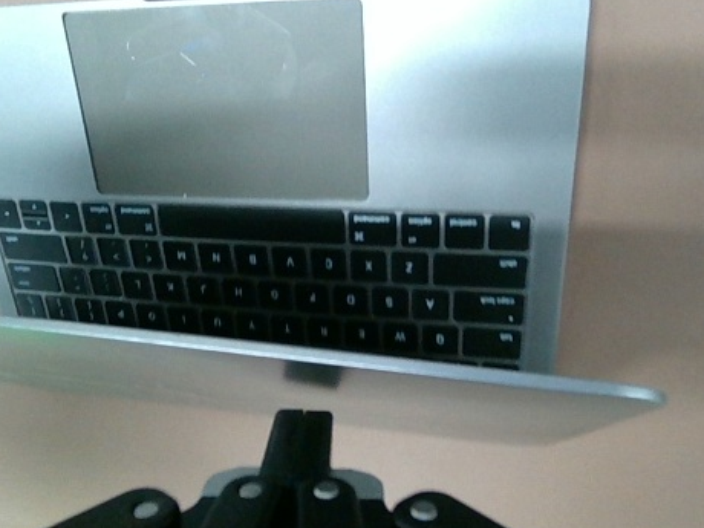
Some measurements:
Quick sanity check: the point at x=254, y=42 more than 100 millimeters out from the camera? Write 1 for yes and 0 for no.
1
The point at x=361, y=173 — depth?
256 millimeters
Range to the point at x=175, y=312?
308 millimeters
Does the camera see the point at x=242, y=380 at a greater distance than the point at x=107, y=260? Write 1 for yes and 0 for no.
0
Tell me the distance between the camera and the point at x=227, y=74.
249 millimeters
